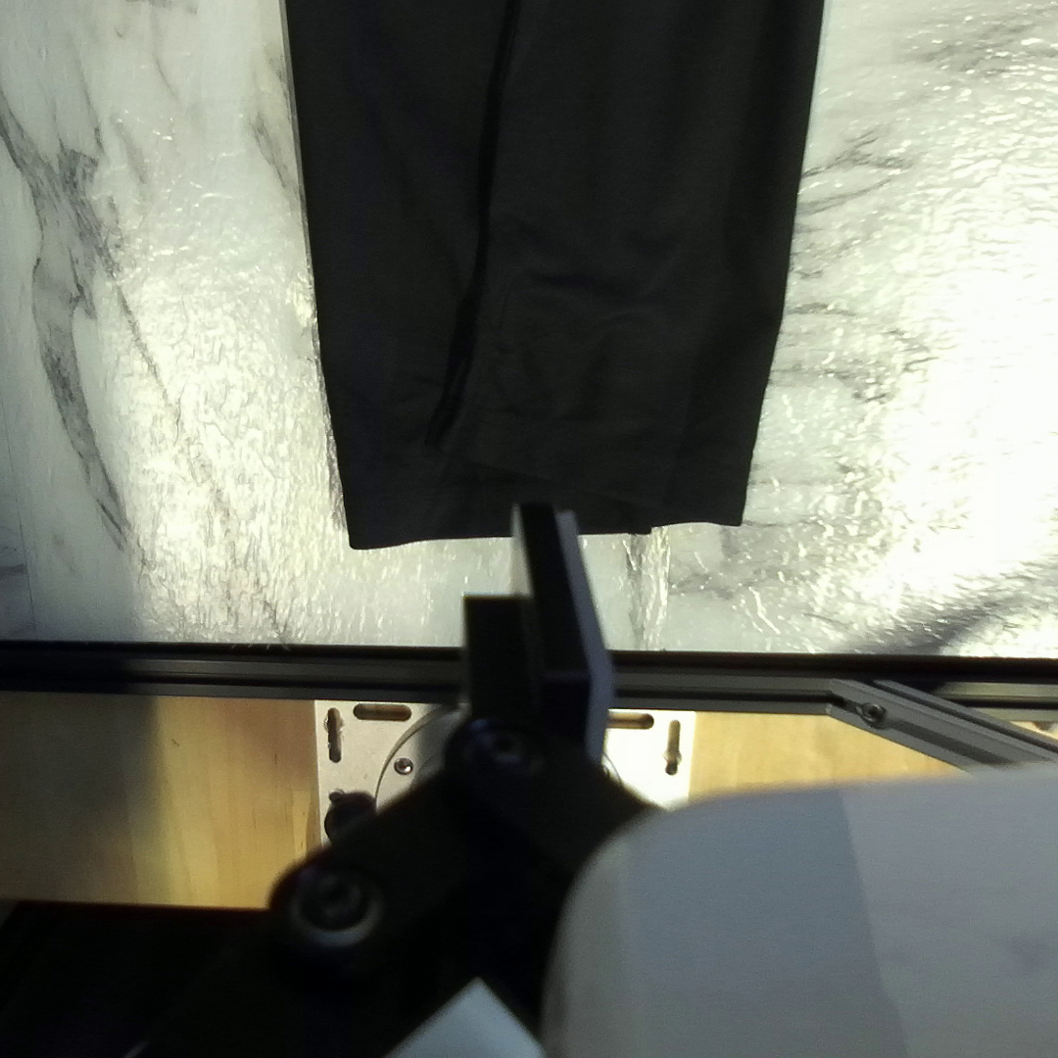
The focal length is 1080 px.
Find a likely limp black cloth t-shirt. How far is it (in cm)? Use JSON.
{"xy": [553, 141], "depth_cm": 43.3}
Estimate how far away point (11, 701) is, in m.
0.555
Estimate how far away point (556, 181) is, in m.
0.438
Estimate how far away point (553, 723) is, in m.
0.113
